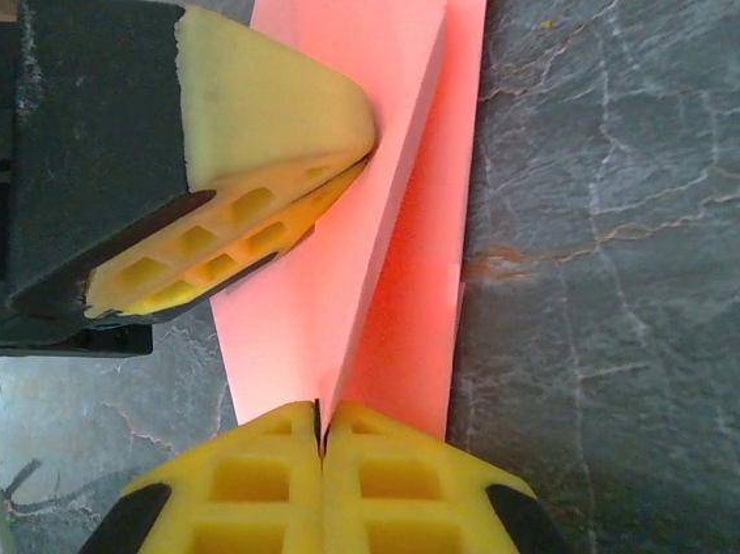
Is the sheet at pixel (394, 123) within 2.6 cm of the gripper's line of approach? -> no
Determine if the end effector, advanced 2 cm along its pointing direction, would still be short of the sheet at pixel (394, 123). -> yes
